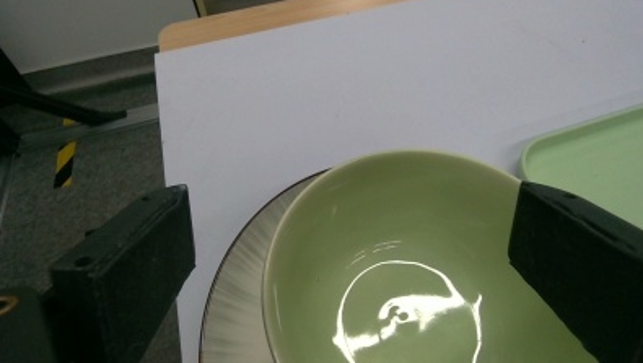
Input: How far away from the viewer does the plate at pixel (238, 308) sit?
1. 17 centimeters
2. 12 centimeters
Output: 1.
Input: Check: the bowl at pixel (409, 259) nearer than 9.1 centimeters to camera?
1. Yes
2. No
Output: 2.
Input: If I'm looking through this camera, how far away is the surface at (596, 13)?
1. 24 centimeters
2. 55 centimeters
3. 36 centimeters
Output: 3.
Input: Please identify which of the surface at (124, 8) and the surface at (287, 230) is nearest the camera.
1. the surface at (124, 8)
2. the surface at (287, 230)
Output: 2.
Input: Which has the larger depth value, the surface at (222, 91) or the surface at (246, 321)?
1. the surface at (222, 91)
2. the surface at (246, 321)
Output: 1.
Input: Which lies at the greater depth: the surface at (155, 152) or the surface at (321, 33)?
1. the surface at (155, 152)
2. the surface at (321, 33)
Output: 1.
